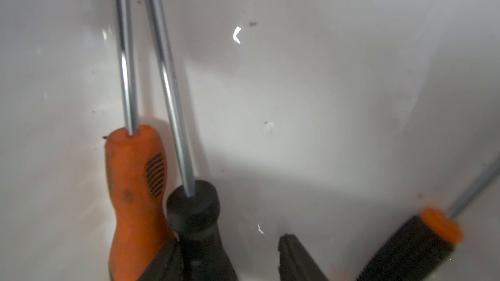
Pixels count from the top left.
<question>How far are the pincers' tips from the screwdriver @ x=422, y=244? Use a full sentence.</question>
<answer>The screwdriver @ x=422, y=244 is located 68 millimetres from the end effector's fingertips.</answer>
